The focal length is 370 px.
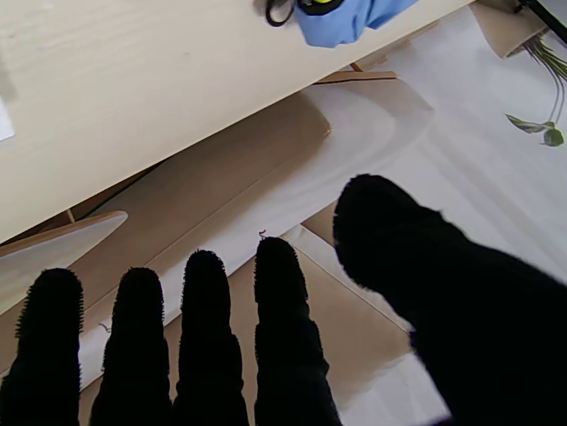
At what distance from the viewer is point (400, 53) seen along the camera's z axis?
29.55 inches

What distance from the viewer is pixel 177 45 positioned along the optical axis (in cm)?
23.8

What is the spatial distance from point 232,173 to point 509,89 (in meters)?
0.649

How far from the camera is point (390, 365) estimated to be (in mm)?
507

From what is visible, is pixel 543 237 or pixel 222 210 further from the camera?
pixel 543 237

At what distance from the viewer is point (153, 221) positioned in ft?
1.509

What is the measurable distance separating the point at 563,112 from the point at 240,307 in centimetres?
80.2

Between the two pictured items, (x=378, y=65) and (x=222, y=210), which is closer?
(x=222, y=210)

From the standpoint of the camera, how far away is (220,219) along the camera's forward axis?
480 millimetres

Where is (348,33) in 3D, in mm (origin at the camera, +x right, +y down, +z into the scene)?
(51, -145, 301)

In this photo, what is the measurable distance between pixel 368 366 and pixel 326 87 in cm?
43.5

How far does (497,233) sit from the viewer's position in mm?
655

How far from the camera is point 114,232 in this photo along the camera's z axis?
1.463ft

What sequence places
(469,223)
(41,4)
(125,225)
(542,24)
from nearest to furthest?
(41,4), (125,225), (469,223), (542,24)

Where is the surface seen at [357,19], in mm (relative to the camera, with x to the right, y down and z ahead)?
(56, -149, 289)

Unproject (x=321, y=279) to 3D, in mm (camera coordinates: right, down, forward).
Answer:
(51, 93, 530)

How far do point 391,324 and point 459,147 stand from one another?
368 millimetres

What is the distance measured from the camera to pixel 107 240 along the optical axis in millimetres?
441

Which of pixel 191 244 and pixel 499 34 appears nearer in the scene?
pixel 191 244

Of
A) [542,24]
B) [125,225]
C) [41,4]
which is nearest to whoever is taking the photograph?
[41,4]

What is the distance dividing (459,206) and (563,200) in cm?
23.2

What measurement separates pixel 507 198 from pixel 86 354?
0.709 metres

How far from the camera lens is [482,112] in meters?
0.764
